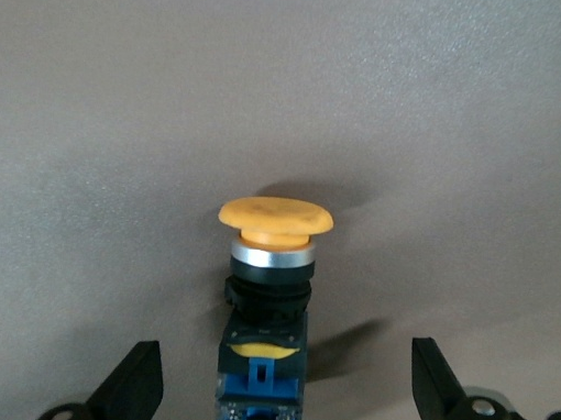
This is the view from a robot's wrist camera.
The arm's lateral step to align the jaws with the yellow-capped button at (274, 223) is 3 mm left.
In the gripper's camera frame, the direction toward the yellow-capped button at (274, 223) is up.
